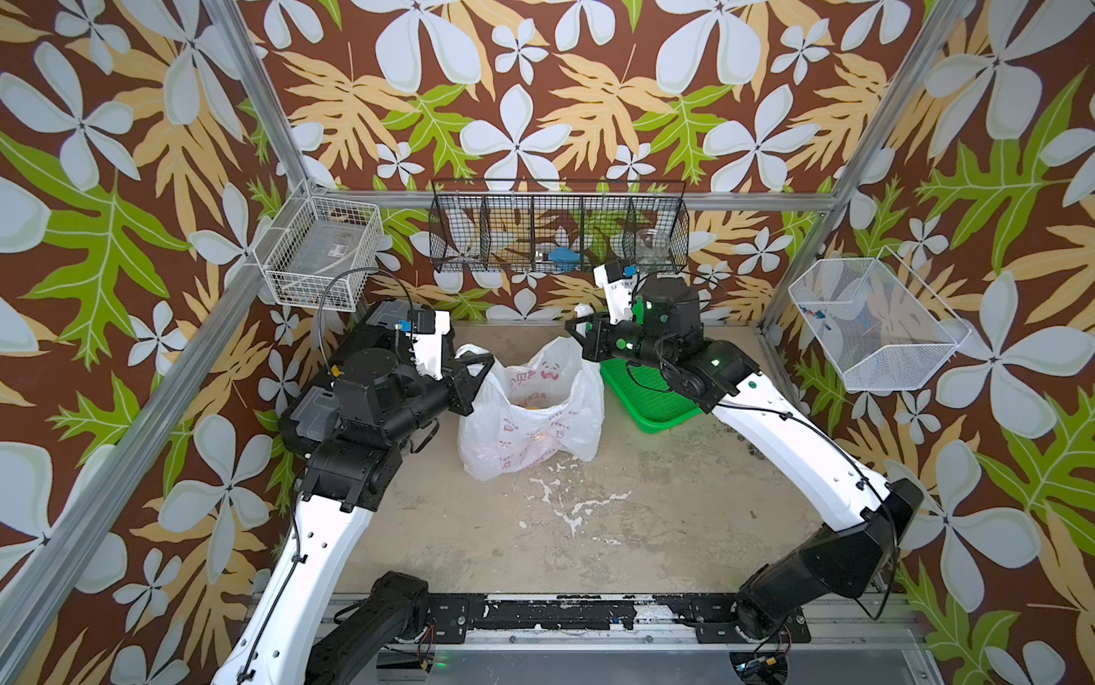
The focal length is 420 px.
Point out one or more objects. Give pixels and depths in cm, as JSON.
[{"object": "blue object in basket", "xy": [565, 260], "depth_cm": 95.9}, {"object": "black base rail", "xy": [714, 620], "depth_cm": 75.3}, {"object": "black wire basket", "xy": [515, 226], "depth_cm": 99.8}]
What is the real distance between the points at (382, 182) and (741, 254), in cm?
89.7
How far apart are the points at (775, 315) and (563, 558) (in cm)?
92.9
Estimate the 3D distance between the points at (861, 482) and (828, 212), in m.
0.79
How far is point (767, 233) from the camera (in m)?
1.04
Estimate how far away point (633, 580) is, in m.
0.80
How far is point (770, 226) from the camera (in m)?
1.03
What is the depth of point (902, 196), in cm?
79.6
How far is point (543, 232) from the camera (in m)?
1.00
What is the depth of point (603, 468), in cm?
94.8
